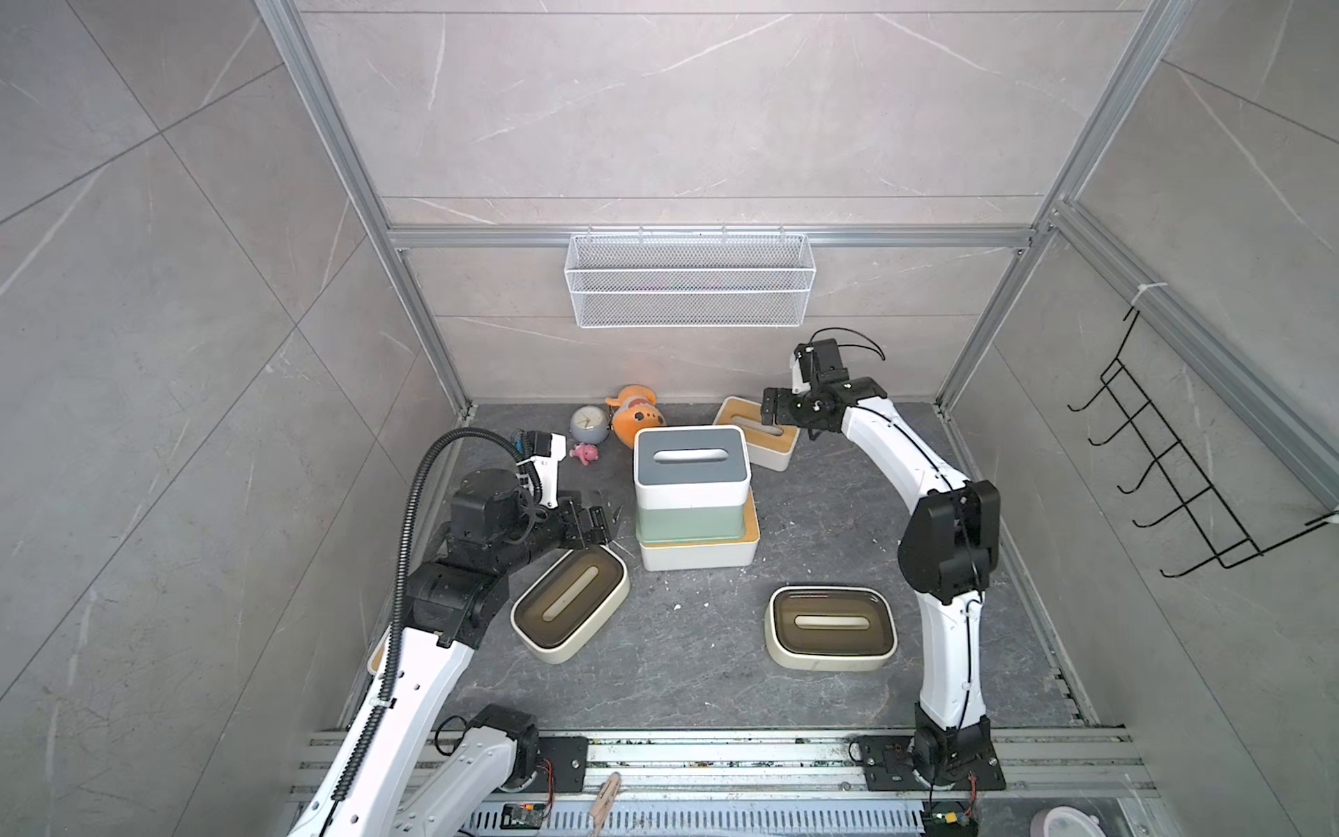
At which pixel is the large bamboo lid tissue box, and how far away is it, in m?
(703, 554), 0.913 m
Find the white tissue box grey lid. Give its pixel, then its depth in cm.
(694, 464), 79.9 cm
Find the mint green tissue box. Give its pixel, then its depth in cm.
(657, 524), 86.0 cm
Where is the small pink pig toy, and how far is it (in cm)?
(587, 453), 110.1 cm
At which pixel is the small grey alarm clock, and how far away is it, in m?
(589, 423), 1.133 m
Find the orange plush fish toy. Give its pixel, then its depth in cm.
(634, 409), 108.2 cm
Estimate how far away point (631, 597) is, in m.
0.919
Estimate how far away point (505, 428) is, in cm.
118.8
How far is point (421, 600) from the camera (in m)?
0.468
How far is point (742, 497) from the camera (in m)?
0.803
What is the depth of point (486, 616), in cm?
48.3
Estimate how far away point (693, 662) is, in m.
0.849
